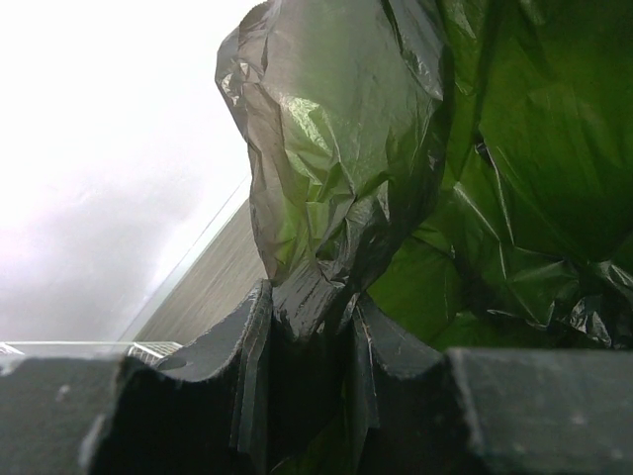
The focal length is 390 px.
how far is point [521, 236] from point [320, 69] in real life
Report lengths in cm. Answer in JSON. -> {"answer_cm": 20.0}
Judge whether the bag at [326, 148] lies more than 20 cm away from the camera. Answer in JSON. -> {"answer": false}
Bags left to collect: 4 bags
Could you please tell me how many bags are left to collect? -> 4 bags
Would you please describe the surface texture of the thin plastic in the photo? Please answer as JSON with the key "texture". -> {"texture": "crinkled and shiny"}
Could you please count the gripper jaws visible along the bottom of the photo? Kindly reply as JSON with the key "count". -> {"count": 2}
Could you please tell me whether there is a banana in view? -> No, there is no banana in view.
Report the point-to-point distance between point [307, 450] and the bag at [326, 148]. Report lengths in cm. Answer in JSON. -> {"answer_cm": 8.9}
